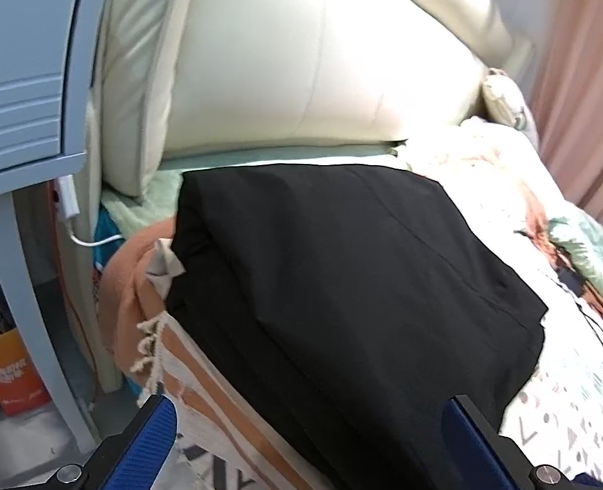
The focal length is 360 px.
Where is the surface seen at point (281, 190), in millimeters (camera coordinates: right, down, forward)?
(-14, -38, 248)

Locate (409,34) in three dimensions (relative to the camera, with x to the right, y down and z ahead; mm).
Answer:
(228, -468, 666)

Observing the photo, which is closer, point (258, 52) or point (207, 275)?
point (207, 275)

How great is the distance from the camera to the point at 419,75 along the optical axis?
0.774 metres

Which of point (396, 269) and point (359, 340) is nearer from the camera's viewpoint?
point (359, 340)

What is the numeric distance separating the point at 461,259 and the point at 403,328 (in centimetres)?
16.5

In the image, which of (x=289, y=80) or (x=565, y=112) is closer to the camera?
(x=289, y=80)

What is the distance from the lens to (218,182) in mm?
225

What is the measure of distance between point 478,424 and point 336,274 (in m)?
0.143

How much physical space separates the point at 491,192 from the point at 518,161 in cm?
25.9

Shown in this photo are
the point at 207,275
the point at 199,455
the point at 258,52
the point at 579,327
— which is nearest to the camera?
the point at 207,275

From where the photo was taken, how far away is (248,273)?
19.9 centimetres

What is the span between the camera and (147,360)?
305mm

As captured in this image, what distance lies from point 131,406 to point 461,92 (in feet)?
4.027

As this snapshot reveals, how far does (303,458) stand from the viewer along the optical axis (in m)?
0.213

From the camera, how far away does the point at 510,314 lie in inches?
11.48

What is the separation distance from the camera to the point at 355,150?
82.3 centimetres

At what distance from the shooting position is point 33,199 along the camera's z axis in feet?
1.723

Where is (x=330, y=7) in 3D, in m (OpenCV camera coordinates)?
(0.042, -0.376, 0.475)

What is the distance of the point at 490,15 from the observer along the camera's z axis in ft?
2.914

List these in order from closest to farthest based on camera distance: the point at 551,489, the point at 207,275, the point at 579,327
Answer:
the point at 551,489, the point at 207,275, the point at 579,327

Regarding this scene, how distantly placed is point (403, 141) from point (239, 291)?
880 millimetres

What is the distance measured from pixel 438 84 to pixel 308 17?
0.553 metres
